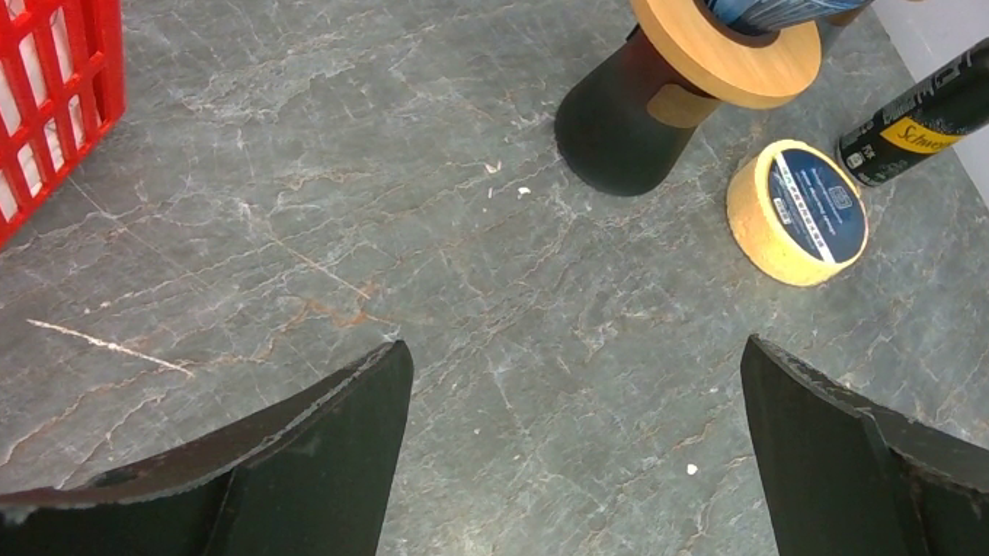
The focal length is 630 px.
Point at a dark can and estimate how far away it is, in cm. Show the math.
Position in the image: (988, 80)
Edge pixels: (920, 82), (954, 142)
Apparent span = sqrt((954 - 920)^2 + (142 - 82)^2) = 69 px
Real span ≈ 5.3 cm
Distance = focal length * real span / apparent span = 630 * 5.3 / 69 = 48.4 cm
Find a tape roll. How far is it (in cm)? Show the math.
Position in the image: (799, 224)
Edge pixels: (753, 160), (840, 269)
Apparent span = sqrt((840 - 753)^2 + (269 - 160)^2) = 139 px
Real span ≈ 10.0 cm
Distance = focal length * real span / apparent span = 630 * 10.0 / 139 = 45.3 cm
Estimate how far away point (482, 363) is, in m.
0.353
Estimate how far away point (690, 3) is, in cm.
31.6
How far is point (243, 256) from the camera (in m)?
0.320
